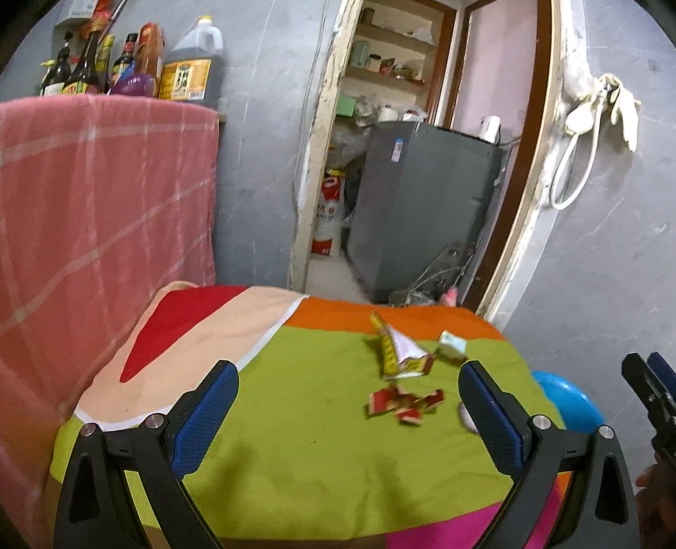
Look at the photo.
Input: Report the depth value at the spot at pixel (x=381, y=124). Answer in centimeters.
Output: 118.7 cm
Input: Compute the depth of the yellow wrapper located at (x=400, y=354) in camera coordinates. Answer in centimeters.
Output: 24.7 cm
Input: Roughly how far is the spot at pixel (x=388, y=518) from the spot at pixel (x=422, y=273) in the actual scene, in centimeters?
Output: 114.7 cm
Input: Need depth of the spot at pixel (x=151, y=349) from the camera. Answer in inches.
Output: 8.2 in
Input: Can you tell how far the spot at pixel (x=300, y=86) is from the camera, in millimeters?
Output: 503 mm
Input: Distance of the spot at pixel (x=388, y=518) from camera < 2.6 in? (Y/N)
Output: N
